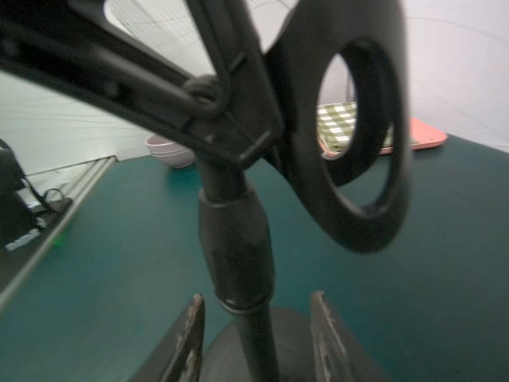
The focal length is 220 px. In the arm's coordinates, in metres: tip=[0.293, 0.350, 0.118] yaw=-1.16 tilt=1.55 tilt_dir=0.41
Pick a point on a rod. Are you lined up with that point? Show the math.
Rod: at (235, 240)
Where the gripper would land if lowered vertically: (253, 307)
Offset right in the image ~ -0.002 m
Offset up in the image ~ -0.008 m, after correcting for the viewing angle (in raw pixels, the point is above the landing spot)
Image right, in the arm's axes = (cos(yaw), sin(yaw)) = (cos(-1.16), sin(-1.16)) = (0.399, -0.917)
Image up, in the arm's axes = (-sin(yaw), cos(yaw)) = (0.917, 0.399)
Move = offset right * image right + offset up * image up = -0.002 * (0.399, -0.917) + (-0.008) * (0.917, 0.399) = (-0.008, -0.001) m
Target = tip + move = (0.293, 0.350) + (-0.008, -0.001) = (0.285, 0.349) m
Length of the move = sqrt((-0.008)**2 + (-0.001)**2) = 0.008 m
Lined up (within 0.02 m)? 0.008 < 0.02, so yes
